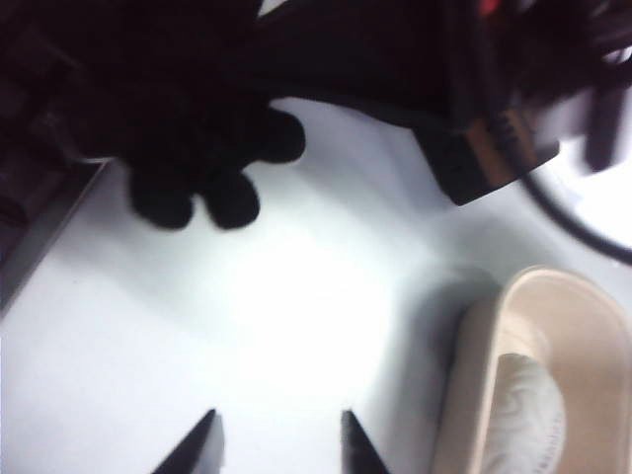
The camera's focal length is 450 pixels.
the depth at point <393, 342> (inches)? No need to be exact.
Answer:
10 inches
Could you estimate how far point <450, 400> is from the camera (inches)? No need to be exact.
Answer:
10 inches
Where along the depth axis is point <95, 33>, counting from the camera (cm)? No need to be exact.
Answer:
13 centimetres
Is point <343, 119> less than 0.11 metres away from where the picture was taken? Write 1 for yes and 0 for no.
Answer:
0
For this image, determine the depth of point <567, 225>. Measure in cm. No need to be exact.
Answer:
33 centimetres
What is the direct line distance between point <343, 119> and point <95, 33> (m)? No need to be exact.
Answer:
0.15 metres
